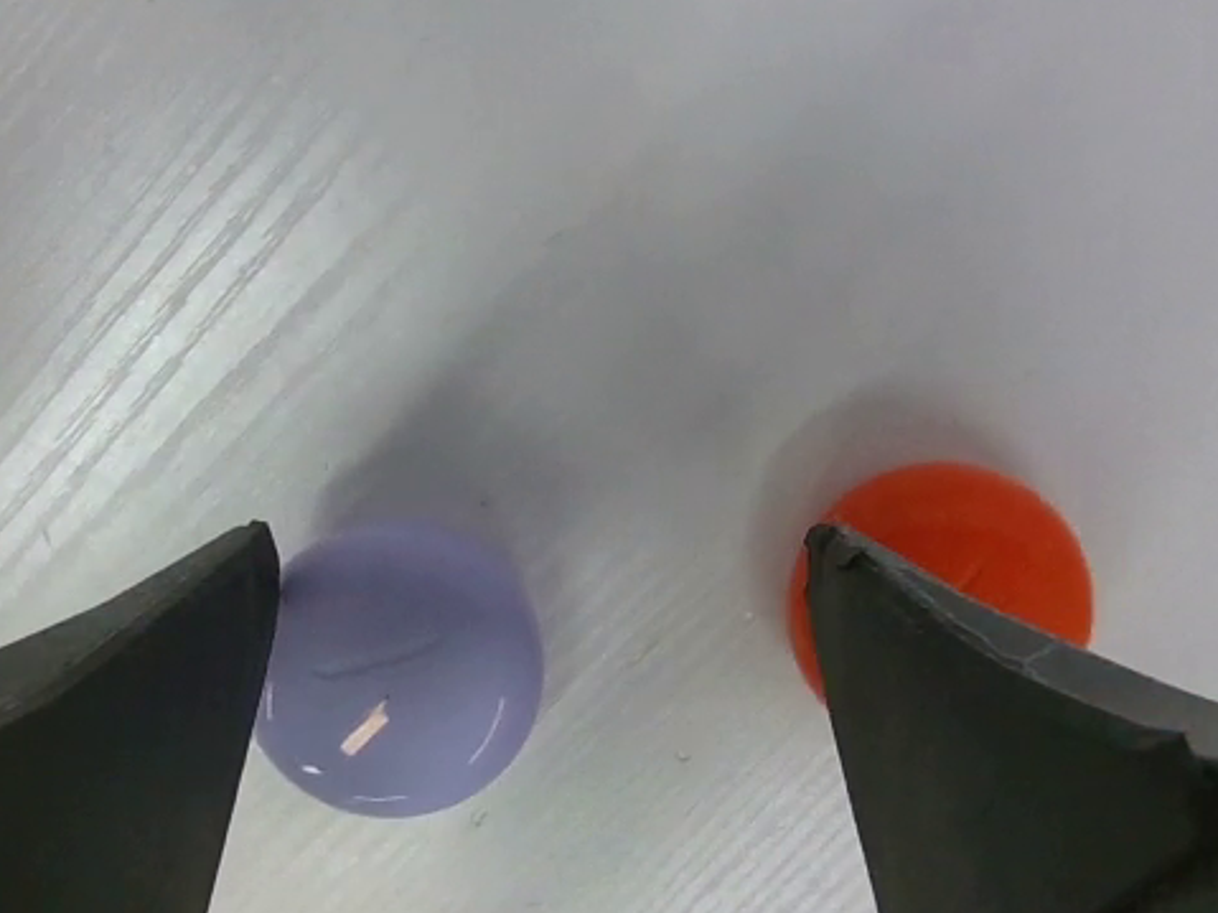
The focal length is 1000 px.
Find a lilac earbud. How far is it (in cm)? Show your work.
Pixel: (403, 695)
Opposite edges: (380, 814), (432, 524)
Span in the image = sqrt((432 - 380)^2 + (814 - 524)^2) = 295 px
Actual span ≈ 4.7 cm
Distance = focal length * actual span / span in the image = 1000 * 4.7 / 295 = 15.9 cm
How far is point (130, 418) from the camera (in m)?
0.164
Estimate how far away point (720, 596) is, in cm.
17.3
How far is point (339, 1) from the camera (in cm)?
15.4
